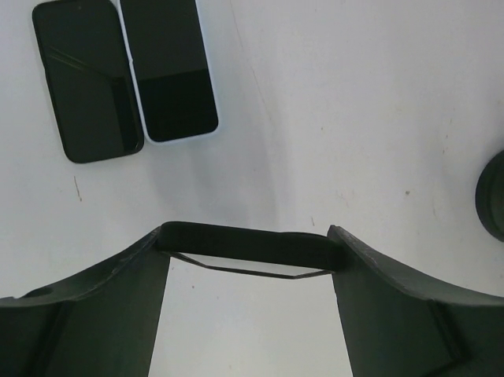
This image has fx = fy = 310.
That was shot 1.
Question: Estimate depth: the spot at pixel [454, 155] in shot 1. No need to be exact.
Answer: Looks like 32 cm.

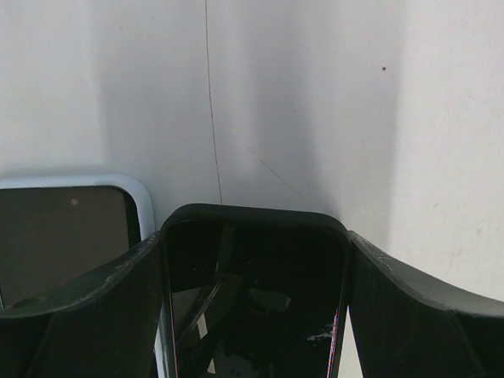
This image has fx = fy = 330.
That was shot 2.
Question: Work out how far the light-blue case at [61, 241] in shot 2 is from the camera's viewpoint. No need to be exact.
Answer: The depth is 14 cm.

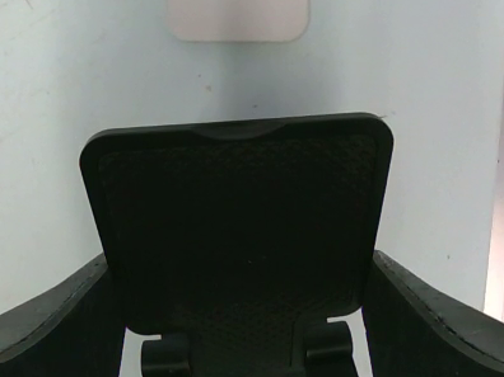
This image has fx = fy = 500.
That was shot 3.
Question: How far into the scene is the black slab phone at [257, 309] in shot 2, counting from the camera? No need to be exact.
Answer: I'd say 14 cm.

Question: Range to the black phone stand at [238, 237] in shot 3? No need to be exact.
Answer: 13 cm or so.

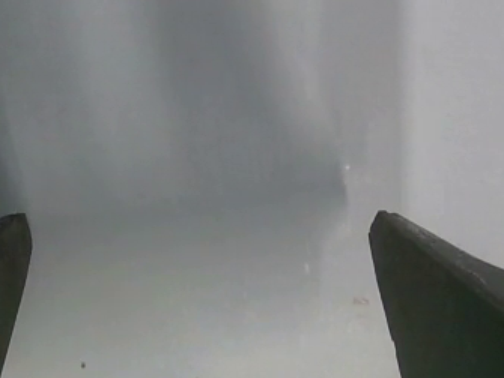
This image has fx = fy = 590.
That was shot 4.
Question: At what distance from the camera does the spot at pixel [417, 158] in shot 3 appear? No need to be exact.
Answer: The camera is 25 cm from the spot at pixel [417, 158] in shot 3.

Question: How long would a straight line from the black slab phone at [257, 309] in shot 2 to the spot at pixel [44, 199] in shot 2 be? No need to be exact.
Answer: It's about 10 cm.

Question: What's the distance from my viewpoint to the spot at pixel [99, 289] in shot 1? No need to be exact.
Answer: Its depth is about 8 cm.

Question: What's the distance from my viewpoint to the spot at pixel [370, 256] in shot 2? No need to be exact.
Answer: It's 11 cm away.

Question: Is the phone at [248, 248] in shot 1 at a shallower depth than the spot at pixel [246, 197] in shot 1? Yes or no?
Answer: Yes.

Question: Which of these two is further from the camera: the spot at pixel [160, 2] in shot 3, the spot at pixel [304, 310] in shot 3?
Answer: the spot at pixel [160, 2] in shot 3

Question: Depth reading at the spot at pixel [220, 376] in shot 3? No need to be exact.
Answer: I'd say 16 cm.

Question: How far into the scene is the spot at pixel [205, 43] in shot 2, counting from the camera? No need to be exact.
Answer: Roughly 13 cm from the viewpoint.

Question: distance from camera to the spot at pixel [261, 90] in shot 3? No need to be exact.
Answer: Close to 24 cm.

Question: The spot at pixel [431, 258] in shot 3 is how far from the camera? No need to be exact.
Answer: Depth: 25 cm.

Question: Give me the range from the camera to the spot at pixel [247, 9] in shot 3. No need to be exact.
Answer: The spot at pixel [247, 9] in shot 3 sits about 24 cm away.

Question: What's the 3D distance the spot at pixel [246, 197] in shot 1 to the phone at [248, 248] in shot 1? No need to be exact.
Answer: The distance is about 20 cm.

